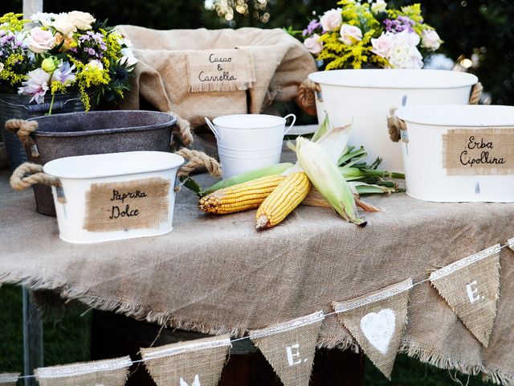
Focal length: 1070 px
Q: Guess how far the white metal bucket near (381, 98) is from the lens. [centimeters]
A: 232.5 centimeters
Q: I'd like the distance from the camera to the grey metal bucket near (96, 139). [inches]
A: 80.6 inches
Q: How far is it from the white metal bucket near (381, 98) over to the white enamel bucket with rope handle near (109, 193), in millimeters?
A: 710 millimeters
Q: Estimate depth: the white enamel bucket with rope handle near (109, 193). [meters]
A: 1.898 meters
